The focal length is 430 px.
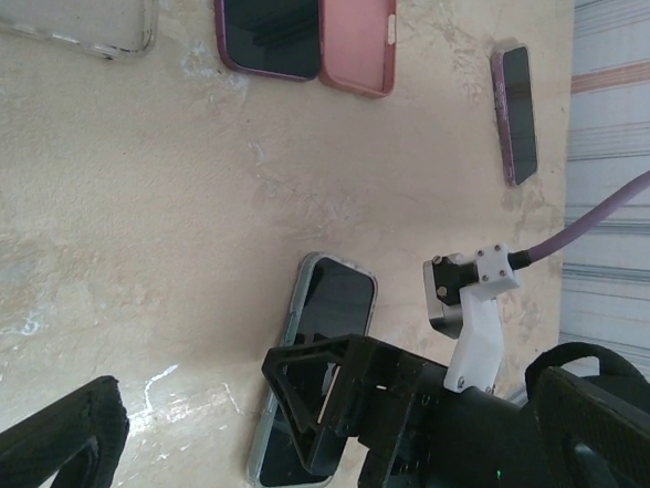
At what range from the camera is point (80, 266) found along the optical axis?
0.629ft

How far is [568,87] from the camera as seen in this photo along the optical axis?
0.620 meters

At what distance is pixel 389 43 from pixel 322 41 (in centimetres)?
7.5

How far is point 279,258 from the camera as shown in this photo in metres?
0.271

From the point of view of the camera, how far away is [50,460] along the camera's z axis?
0.234 ft

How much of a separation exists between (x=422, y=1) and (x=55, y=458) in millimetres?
396

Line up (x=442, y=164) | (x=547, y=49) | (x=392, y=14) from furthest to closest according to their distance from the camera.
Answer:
(x=547, y=49)
(x=442, y=164)
(x=392, y=14)

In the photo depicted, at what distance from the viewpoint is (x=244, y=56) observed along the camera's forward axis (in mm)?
238

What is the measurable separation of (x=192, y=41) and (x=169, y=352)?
6.39 inches

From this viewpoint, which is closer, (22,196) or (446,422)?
(22,196)

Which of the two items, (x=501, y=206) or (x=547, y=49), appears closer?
(x=501, y=206)

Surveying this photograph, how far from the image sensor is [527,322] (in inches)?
22.36

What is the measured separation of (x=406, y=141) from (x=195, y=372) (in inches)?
9.45

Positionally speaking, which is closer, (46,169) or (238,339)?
(46,169)

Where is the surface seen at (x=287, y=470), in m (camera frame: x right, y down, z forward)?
(-0.024, 0.145, 0.275)

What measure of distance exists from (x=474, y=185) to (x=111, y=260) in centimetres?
35.6

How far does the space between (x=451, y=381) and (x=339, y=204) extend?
0.145 m

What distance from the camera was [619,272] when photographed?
65.4 centimetres

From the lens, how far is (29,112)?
0.574 ft

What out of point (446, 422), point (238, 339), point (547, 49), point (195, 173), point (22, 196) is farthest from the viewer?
point (547, 49)

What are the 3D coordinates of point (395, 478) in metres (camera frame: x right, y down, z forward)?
(0.031, 0.103, 0.188)

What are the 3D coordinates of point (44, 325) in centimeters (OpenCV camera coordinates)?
(-12.1, 3.5, 18.3)

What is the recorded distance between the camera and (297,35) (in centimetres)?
26.2
